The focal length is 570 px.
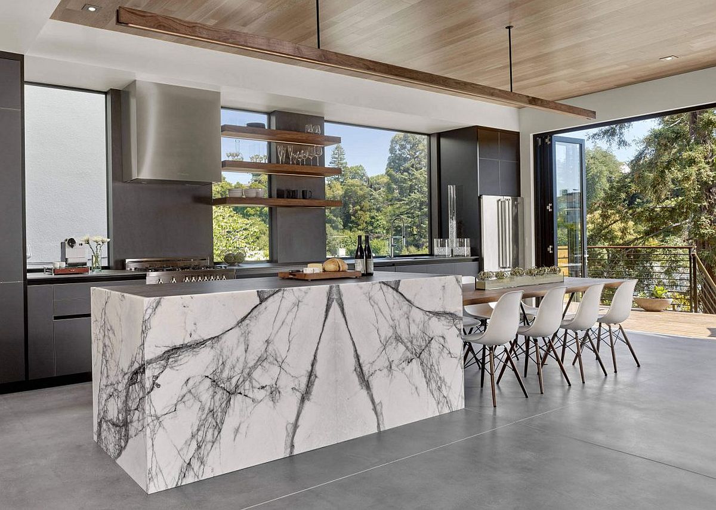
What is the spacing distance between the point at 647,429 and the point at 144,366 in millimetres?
2794

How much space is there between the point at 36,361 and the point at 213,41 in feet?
9.52

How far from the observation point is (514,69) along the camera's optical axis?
5941 millimetres

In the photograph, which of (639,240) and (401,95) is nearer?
(401,95)

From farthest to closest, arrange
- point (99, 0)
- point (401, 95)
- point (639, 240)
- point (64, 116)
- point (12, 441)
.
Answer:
point (639, 240), point (401, 95), point (64, 116), point (99, 0), point (12, 441)

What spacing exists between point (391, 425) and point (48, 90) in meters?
4.25

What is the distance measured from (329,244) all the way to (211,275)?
2.13 meters

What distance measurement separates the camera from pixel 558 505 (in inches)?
92.6

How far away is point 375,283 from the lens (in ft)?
10.9

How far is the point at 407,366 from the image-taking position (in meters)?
3.46

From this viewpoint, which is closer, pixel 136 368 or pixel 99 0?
pixel 136 368

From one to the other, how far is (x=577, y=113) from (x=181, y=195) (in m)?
4.03

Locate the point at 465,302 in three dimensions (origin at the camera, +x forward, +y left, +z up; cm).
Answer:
(389, -74, -33)

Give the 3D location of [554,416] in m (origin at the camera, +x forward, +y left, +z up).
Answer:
(3.55, -1.23, -1.01)

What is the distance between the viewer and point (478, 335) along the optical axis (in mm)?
4125

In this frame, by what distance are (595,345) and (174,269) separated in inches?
166

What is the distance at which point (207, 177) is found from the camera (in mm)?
5348

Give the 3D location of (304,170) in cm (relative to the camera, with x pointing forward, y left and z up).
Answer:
(625, 59, 93)

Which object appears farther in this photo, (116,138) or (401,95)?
(401,95)

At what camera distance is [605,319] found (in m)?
4.77

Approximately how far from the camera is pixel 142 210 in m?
5.45

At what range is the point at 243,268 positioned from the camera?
5508 millimetres

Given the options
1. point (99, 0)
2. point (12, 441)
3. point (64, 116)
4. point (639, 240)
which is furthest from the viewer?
point (639, 240)
